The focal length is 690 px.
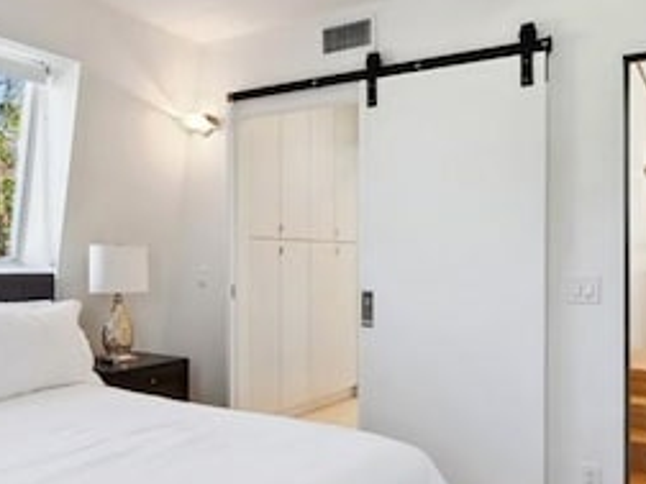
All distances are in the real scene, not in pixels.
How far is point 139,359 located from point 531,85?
8.17 feet

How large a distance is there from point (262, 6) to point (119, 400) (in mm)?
2409

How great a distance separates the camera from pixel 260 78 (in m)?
4.31

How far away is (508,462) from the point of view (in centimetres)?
345

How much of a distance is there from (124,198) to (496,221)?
2130 mm

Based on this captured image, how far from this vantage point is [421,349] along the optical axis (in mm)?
3690

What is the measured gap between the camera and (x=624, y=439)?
10.7 ft

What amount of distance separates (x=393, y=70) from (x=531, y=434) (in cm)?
199

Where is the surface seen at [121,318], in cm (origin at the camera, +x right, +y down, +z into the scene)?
(-116, 44, 377)

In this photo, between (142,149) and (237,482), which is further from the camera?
(142,149)

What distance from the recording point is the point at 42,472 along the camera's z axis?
1.77m

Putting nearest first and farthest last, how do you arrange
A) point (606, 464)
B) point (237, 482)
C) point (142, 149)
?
point (237, 482) < point (606, 464) < point (142, 149)

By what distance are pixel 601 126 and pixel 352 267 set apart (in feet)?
9.80

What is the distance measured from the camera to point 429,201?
368 centimetres

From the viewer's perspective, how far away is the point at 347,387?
597cm

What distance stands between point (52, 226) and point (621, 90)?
2949 mm

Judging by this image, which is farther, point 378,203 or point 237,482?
point 378,203

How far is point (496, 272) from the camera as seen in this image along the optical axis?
138 inches

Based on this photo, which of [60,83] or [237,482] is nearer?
[237,482]

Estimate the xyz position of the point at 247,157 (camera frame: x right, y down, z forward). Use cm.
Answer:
(-53, -55, 455)

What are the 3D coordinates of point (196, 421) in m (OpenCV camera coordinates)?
(-0.46, 0.64, 2.38)

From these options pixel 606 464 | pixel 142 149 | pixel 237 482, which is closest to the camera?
pixel 237 482

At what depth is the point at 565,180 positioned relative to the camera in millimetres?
3445
